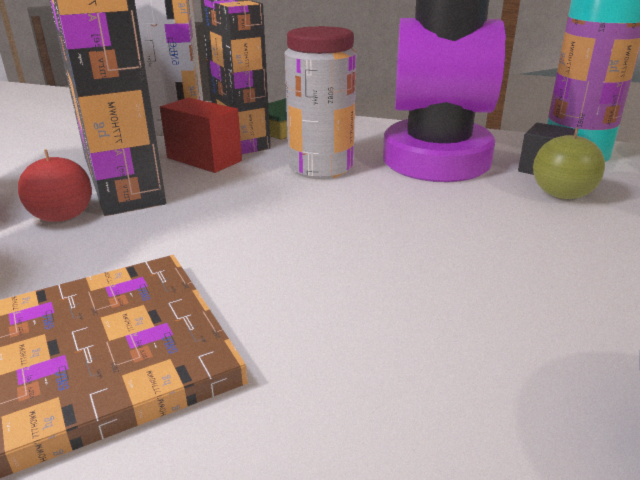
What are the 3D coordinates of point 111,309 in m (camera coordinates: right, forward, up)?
(-0.140, 0.382, -0.047)

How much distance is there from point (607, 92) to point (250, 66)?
38.3 cm

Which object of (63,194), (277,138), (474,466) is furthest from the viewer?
(277,138)

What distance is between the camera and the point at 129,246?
48.4 centimetres

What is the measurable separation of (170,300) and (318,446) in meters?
0.152

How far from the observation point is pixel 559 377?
344 millimetres

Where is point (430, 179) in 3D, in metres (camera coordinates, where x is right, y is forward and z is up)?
(0.116, 0.594, 0.063)

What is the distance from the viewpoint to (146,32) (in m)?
0.666

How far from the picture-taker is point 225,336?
35.6cm

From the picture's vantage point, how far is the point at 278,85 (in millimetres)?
3688

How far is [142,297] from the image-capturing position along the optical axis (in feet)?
1.291

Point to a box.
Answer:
(201, 134)

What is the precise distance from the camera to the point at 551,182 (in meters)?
0.539

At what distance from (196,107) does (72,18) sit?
0.188 metres

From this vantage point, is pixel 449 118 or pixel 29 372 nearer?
pixel 29 372

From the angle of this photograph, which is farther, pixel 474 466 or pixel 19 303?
pixel 19 303

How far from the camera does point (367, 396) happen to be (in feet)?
1.087

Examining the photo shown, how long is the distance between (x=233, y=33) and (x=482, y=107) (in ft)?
0.894
